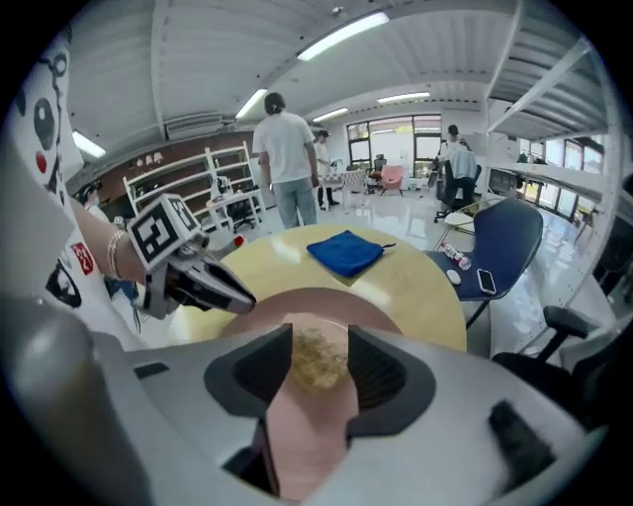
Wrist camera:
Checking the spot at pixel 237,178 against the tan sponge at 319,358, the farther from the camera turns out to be the spot at pixel 237,178.
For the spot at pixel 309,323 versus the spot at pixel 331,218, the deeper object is the spot at pixel 331,218.
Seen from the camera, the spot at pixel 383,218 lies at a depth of 268 cm.
